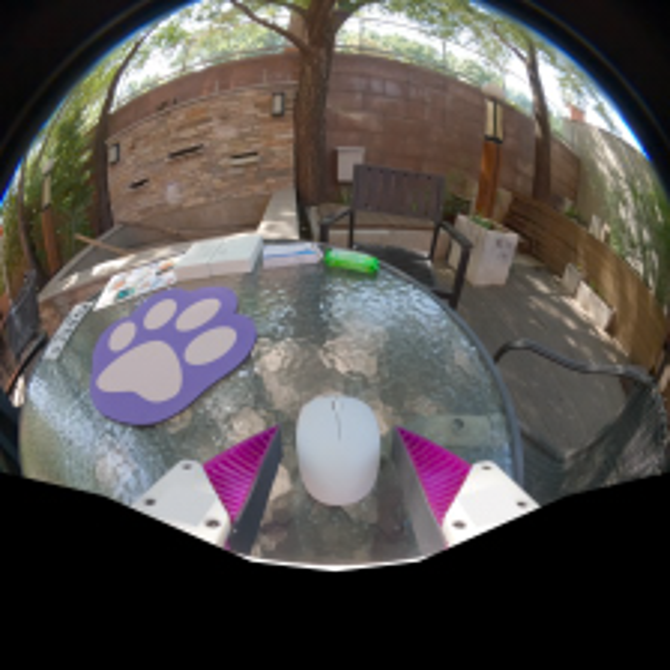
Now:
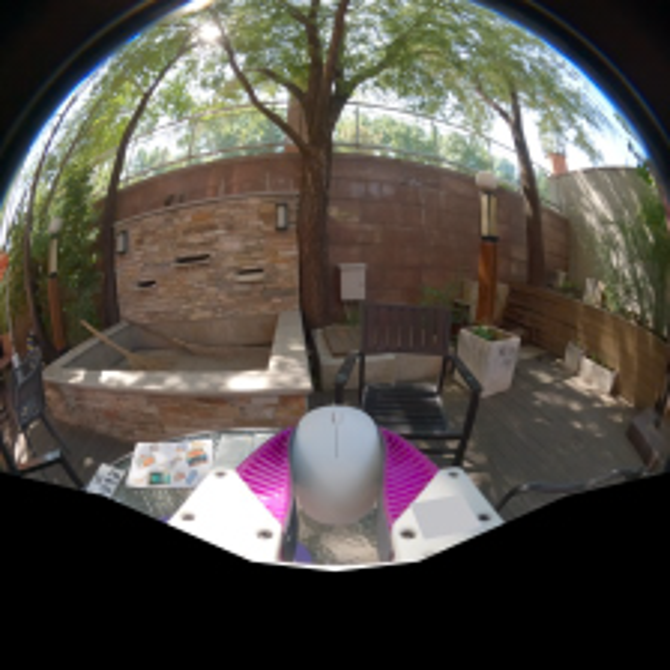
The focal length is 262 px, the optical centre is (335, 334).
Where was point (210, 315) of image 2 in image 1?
[204, 201]
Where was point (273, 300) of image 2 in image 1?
[267, 180]
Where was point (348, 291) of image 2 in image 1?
[345, 172]
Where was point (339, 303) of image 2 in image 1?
[335, 184]
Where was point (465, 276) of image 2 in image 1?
[467, 174]
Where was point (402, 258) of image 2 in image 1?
[403, 147]
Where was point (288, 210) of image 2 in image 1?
[285, 99]
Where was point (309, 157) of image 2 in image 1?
[309, 54]
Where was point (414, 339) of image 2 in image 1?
[406, 201]
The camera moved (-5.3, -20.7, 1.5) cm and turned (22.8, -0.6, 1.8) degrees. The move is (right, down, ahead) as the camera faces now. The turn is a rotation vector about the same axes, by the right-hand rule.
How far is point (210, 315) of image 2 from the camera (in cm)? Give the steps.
Match in image 1: (204, 201)
Lens distortion: too large to triangulate
Estimated depth ≈ 295.8 cm
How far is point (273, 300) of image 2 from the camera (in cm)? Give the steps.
Match in image 1: (267, 180)
Lens distortion: too large to triangulate
Estimated depth ≈ 303.4 cm
